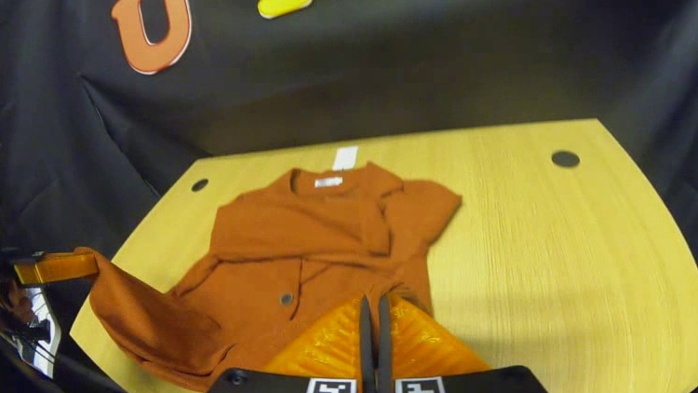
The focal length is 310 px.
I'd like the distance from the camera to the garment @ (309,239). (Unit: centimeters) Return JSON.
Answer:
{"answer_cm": 43.7}
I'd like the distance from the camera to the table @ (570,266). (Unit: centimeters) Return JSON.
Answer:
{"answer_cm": 28.4}
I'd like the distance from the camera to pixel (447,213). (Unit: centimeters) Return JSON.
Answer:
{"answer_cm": 41.3}
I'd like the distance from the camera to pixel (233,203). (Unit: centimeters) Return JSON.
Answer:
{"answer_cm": 57.2}
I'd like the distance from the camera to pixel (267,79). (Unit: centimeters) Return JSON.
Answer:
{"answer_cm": 56.2}
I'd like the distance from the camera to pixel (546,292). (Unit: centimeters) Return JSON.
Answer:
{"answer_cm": 27.5}
